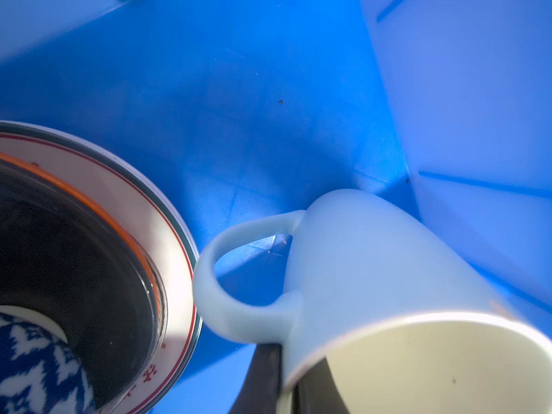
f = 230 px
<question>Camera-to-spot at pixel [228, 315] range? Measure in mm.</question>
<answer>It's 78 mm away.</answer>
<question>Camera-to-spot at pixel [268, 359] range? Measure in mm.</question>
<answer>It's 70 mm away.</answer>
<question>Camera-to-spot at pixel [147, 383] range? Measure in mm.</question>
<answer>It's 160 mm away.</answer>
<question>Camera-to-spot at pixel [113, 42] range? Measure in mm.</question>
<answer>It's 127 mm away.</answer>
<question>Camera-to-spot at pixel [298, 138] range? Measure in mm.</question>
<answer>It's 151 mm away.</answer>
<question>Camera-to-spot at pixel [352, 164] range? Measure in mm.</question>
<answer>It's 159 mm away.</answer>
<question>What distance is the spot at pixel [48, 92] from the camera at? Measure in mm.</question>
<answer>It's about 129 mm away.</answer>
